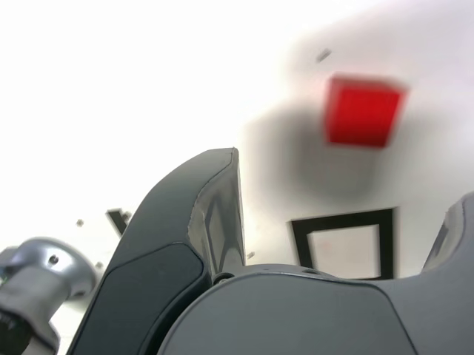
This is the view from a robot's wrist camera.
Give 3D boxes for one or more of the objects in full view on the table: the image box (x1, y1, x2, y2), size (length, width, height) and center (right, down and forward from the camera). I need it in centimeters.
- red cube: [324, 75, 407, 148], [4.1, 3.8, 4.3], [8.3, -4.9, 20.1] cm

